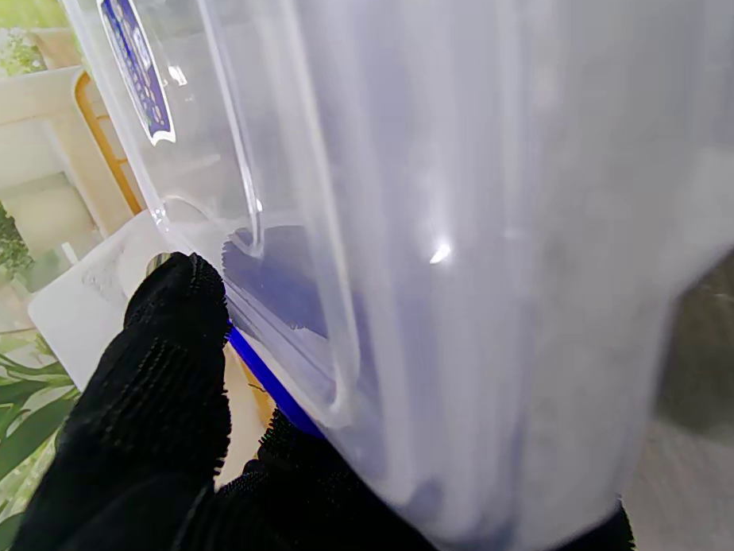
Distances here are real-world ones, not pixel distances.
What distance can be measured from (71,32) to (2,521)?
51.6 centimetres

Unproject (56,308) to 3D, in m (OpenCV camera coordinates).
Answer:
(-0.310, 0.032, 0.399)

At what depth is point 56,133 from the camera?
43.2 centimetres

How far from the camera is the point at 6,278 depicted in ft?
1.247

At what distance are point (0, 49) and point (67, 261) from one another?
23.4 centimetres

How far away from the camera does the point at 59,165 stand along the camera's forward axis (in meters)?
0.429

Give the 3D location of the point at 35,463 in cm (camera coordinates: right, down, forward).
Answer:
(-31.9, 18.1, 37.6)

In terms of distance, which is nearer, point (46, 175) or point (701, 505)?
point (701, 505)

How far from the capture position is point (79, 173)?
43.9 cm

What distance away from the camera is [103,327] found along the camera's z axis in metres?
0.423

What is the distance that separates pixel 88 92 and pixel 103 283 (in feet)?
0.710

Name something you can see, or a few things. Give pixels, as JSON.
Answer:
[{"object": "clear container", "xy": [455, 226]}]

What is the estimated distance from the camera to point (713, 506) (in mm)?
121

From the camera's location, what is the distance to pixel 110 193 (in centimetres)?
45.4

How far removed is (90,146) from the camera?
45.0cm

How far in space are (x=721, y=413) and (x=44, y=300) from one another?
49.2 centimetres
